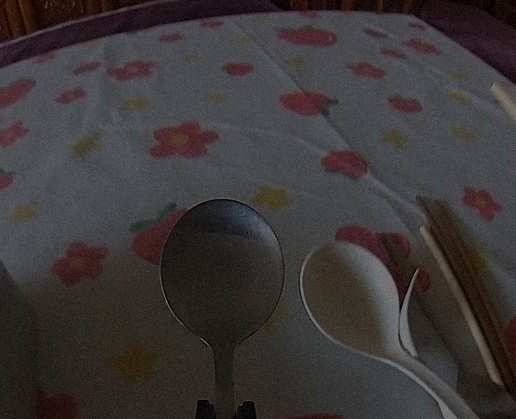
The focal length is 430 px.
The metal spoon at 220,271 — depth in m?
~0.145 m.
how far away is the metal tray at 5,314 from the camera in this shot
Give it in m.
~0.172 m.
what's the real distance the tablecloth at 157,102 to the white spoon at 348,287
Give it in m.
~0.271 m.
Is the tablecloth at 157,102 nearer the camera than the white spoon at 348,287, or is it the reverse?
The white spoon.
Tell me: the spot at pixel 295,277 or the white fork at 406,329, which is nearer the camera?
The white fork at 406,329.
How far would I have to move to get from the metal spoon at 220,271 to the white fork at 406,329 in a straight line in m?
~0.115 m.
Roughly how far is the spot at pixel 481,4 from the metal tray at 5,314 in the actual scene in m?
~1.656 m.
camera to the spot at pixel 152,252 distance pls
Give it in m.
~0.256 m.
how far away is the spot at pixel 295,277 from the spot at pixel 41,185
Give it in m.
~0.213 m.
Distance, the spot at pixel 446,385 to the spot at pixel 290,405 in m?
~0.079 m.
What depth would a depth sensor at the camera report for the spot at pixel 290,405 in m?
~0.187 m.
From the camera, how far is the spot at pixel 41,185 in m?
~0.309 m.
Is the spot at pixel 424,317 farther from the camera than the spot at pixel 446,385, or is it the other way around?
The spot at pixel 424,317.
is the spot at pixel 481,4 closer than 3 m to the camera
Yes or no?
Yes.
